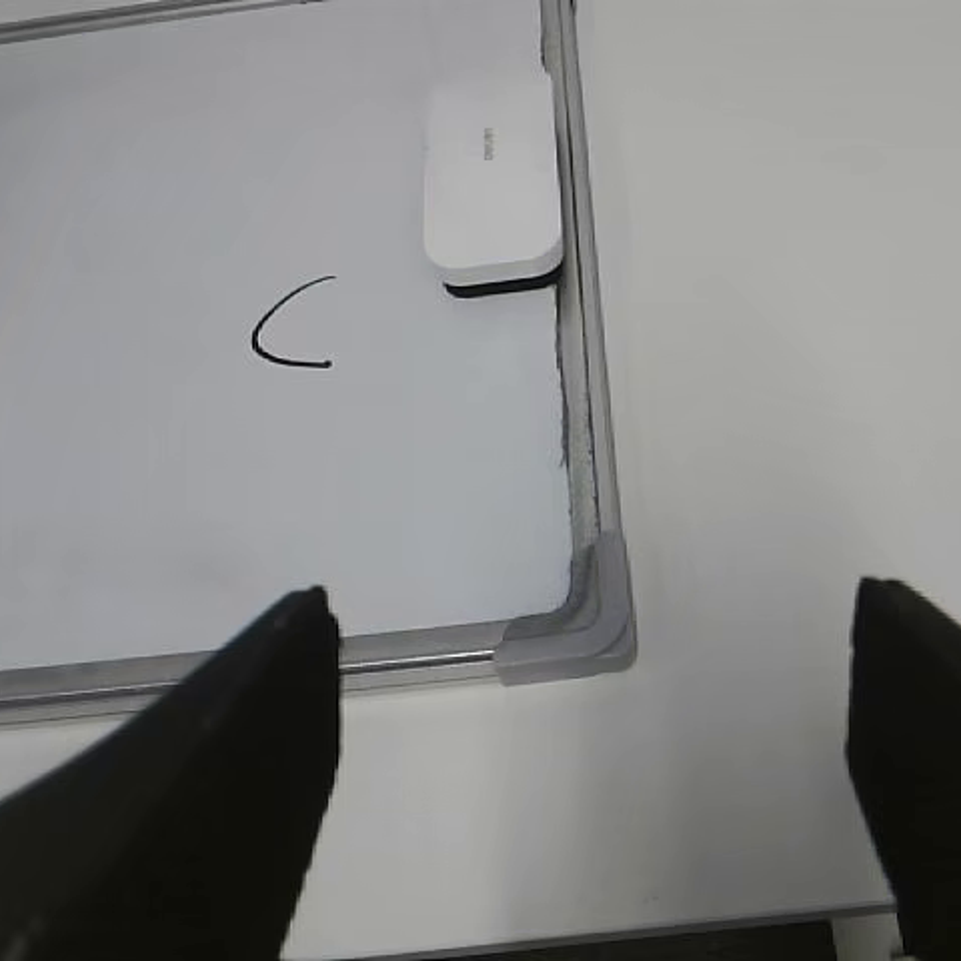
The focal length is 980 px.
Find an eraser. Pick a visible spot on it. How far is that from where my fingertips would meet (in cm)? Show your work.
Where the fingertips would meet: pixel (589, 650), depth ≈ 12.1 cm
Eraser: pixel (489, 183), depth ≈ 43.9 cm
Forward = object depth - fingertip depth = 43.9 - 12.1 = 31.8 cm
Right of the fingertips ≈ -4.8 cm
Down from the fingertips ≈ -14.2 cm
Straight-line distance = √(forward² + right² + down²) = √(31.8² + (-4.8)² + (-14.2)²) = 35.2 cm
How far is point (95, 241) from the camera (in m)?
0.478
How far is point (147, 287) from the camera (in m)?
0.454
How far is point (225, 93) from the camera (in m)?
0.538
